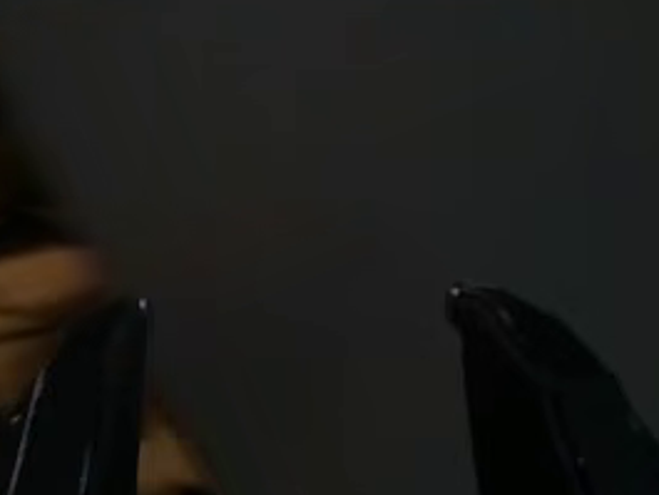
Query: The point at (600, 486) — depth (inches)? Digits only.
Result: 3.2
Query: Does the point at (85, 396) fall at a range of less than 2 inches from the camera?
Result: no
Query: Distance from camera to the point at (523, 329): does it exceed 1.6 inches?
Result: yes
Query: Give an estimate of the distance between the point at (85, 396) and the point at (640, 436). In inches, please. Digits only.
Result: 1.9
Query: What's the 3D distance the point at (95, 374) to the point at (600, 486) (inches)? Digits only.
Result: 1.7
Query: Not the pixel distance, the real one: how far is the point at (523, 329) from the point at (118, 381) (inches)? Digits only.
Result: 1.5
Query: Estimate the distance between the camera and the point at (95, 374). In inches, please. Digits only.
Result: 3.6
